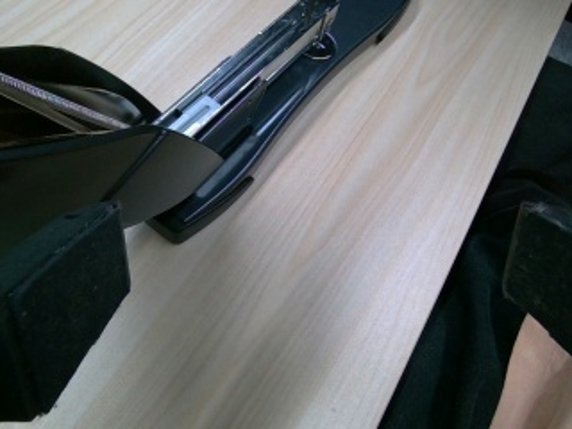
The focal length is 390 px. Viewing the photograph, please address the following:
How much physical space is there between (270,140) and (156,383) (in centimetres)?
12.5

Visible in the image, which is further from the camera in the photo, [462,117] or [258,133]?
[462,117]

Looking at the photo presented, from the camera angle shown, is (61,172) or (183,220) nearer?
(61,172)

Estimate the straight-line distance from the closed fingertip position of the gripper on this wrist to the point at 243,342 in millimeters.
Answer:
83

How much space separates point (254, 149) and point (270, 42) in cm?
5.2

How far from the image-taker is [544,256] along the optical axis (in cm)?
8.0

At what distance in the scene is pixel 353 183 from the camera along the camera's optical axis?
0.695ft

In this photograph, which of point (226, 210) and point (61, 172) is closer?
point (61, 172)

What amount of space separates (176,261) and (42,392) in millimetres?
122

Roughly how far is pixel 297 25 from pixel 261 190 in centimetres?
8.4

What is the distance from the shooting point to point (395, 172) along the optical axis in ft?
0.716

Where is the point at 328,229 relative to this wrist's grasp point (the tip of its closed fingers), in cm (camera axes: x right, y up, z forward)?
(1.1, 0.0, 8.6)

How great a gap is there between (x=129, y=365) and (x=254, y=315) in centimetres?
5.7

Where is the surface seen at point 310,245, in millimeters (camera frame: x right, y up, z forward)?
(12, -16, 195)

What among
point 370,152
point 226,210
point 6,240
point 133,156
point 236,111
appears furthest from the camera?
point 370,152

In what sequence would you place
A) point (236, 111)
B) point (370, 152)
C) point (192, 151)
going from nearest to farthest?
point (192, 151) < point (236, 111) < point (370, 152)

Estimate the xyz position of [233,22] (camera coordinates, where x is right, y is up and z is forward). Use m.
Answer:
(-0.033, 0.121, 0.244)

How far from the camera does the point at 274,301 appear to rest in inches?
7.17

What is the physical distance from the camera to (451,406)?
187mm

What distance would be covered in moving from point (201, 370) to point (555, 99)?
1.100 feet

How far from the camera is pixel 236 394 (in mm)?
165

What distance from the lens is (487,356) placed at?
0.192 metres

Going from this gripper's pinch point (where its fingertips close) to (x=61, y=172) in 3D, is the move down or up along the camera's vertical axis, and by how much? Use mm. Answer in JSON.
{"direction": "up", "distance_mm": 17}

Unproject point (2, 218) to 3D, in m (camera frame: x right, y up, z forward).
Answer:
(-0.059, -0.001, 0.080)

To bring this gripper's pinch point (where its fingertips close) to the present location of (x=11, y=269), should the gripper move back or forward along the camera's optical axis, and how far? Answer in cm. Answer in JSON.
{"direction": "back", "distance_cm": 5.3}

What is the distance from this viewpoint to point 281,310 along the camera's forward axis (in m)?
0.181

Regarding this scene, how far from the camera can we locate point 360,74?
0.793 feet
